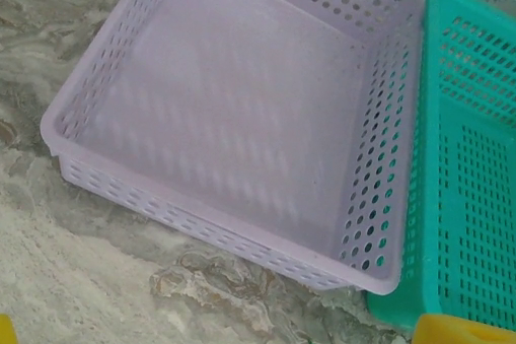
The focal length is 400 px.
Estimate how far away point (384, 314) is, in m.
0.319
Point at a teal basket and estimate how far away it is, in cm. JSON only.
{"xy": [464, 255], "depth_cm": 40.0}
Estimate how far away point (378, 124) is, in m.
0.377
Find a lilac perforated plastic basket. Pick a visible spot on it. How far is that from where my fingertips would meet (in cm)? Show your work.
Where the fingertips would meet: pixel (213, 337), depth ~ 9.3 cm
Lilac perforated plastic basket: pixel (237, 102), depth ~ 38.5 cm
Ahead = object depth - fingertip depth = 38.5 - 9.3 = 29.2 cm
Right of the fingertips ~ 2.8 cm
Down from the fingertips ~ -11.7 cm
Total distance = sqrt(ahead**2 + right**2 + down**2) = sqrt(29.2**2 + 2.8**2 + (-11.7)**2) = 31.6 cm
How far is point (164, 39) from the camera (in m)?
0.386
